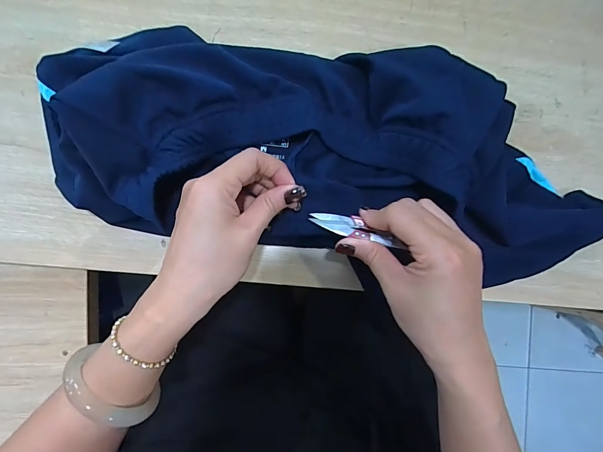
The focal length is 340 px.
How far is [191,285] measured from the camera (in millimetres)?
214

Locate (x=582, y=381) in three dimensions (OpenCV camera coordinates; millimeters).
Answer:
(927, 514, 1164)

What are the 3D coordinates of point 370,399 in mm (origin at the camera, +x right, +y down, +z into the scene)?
(69, 177, 349)

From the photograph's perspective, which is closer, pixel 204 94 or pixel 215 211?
pixel 215 211

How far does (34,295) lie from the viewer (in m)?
0.345

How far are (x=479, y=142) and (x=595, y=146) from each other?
15.6 cm

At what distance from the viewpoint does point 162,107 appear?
276 millimetres

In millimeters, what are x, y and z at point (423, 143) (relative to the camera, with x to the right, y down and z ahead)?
(106, -72, 302)

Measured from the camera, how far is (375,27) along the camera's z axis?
0.346m

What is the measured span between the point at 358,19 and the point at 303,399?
0.383 metres

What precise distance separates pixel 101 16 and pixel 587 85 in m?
0.496

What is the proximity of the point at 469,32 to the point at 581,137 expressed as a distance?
15.8cm

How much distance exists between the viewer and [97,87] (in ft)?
0.866

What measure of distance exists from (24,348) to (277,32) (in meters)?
0.421

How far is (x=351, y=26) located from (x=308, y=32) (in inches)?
1.75

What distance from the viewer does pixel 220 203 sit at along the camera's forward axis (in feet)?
0.717

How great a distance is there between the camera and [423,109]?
0.959ft

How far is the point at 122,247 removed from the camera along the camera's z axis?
1.029 ft

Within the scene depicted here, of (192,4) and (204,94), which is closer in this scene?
(204,94)

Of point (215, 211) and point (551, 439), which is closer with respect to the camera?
point (215, 211)

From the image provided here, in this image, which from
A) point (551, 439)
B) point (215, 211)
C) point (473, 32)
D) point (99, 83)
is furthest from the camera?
point (551, 439)

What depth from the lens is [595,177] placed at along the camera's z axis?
0.364m

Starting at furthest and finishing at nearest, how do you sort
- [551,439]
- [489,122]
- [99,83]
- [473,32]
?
[551,439], [473,32], [489,122], [99,83]
